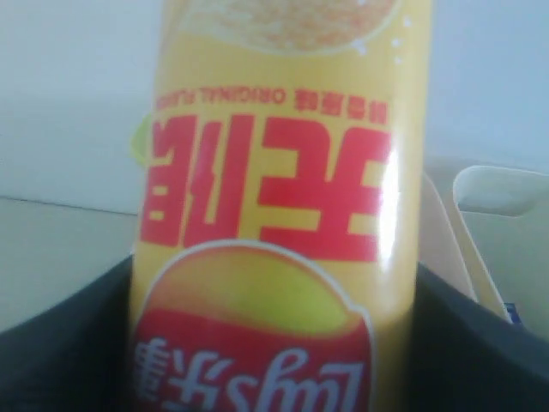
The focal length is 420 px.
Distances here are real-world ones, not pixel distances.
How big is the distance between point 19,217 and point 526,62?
37.1 centimetres

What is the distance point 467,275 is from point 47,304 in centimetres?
27.0

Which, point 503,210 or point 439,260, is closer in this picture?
point 439,260

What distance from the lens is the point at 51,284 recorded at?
307 mm

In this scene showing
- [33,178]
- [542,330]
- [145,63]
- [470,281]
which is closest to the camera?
[470,281]

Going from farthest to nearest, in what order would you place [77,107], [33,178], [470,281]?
[33,178] > [77,107] > [470,281]

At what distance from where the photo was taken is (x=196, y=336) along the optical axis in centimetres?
7.0

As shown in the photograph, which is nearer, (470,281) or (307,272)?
(307,272)

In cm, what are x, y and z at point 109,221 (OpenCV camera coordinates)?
(-13.7, 2.8, 35.5)

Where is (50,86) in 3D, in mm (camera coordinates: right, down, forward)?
(-136, -62, 261)

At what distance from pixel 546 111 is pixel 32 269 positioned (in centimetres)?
37.0

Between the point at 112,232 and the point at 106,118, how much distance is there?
0.109 m

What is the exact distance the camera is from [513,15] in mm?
223

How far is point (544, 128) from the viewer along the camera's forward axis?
0.286 meters

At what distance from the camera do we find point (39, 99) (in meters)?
0.269

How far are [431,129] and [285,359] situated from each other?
0.821 ft

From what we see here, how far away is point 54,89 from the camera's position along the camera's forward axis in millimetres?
263

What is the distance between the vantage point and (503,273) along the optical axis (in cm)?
39.1

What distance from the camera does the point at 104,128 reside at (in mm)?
286

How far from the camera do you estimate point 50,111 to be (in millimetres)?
276

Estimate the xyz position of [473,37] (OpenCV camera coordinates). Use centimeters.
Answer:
(10.9, -8.2, 23.3)

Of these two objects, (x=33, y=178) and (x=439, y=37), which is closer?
(x=439, y=37)
